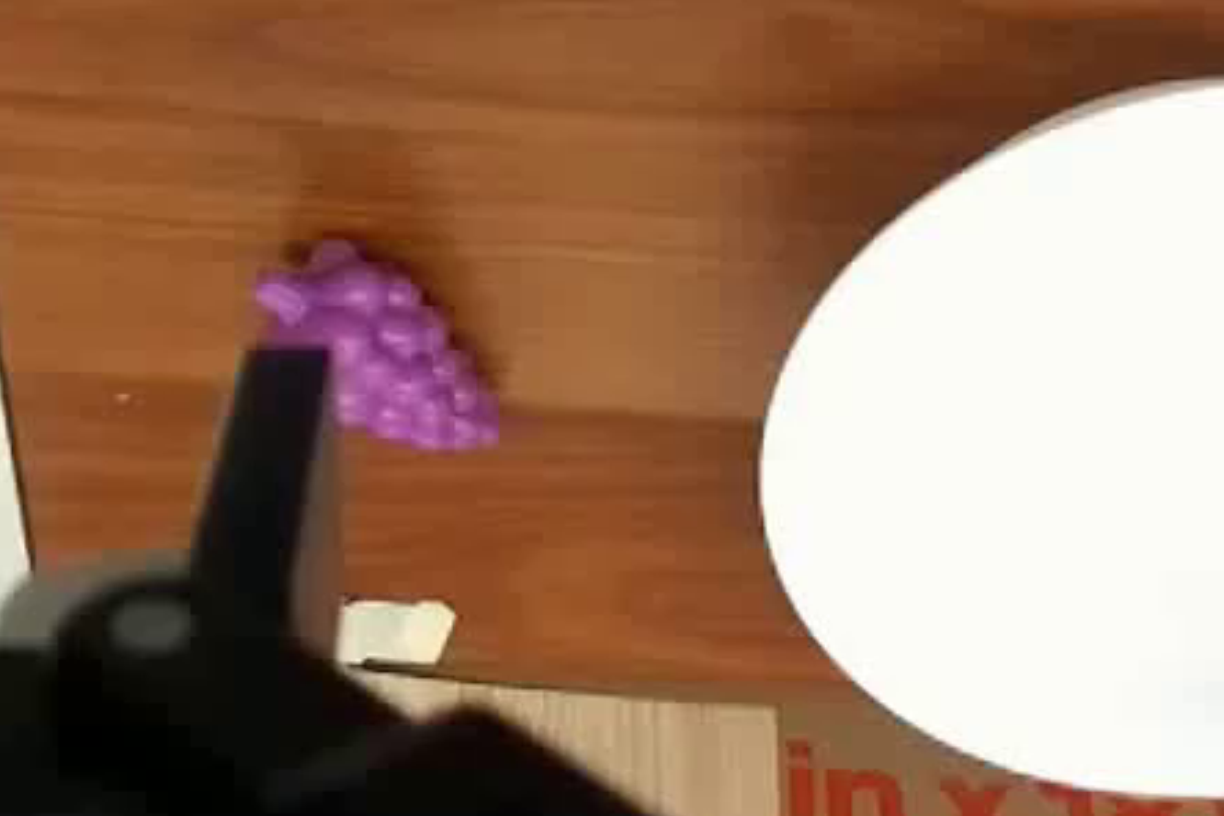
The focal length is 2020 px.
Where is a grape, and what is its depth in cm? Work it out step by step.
Position in the image: (403, 351)
Edge pixels: (289, 257), (470, 451)
Apparent size = √((470 - 289)² + (451 - 257)²) = 265 px
Real size ≈ 7.1 cm
Depth = focal length · real size / apparent size = 2020 · 7.1 / 265 = 54.1 cm
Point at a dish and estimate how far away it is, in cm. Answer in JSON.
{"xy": [1178, 478], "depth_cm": 53.5}
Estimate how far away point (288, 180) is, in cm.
51.7
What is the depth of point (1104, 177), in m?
0.489
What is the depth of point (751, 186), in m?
0.507
